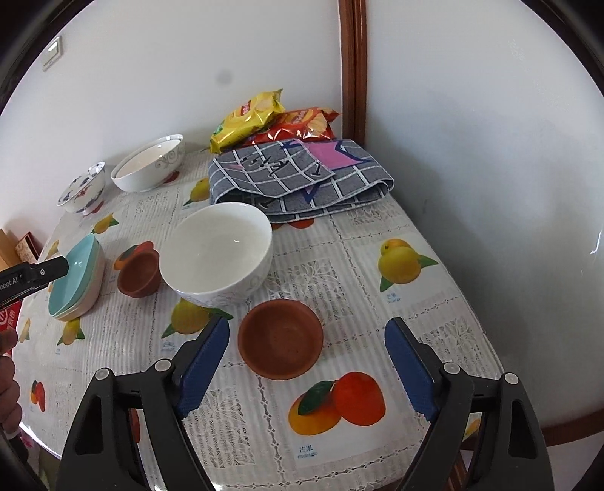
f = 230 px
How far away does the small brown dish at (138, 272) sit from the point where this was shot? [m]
~0.247 metres.
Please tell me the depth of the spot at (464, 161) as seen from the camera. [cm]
~29.2 centimetres.
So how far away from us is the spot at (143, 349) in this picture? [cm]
~19.9 centimetres.
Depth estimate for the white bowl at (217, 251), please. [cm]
~25.5 centimetres.
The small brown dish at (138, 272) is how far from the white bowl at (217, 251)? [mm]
~121 millimetres.
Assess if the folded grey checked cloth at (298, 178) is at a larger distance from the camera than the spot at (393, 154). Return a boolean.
False
